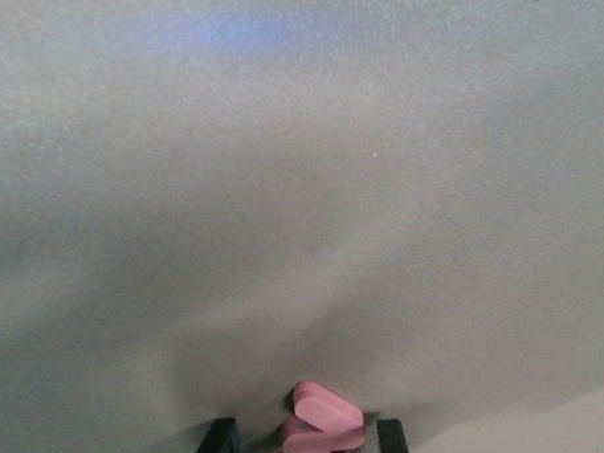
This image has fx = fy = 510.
Prompt: Looking at this photo, what's the depth of the surface at (7, 35)?
Response: The depth is 11.9 cm.

Prompt: Say whether the surface at (146, 68) is located less than 7 cm from the camera that shot this. (yes/no)
Response: No.

Prompt: Can you tell how far the surface at (221, 351) is from the camera?
Response: About 14.7 cm from the camera.

Prompt: What's the distance to the surface at (171, 256) from the camera position?
Response: The surface at (171, 256) sits about 13.7 cm away.

Prompt: What distance is the surface at (204, 125) from the camera at?
Response: 12.7 cm.

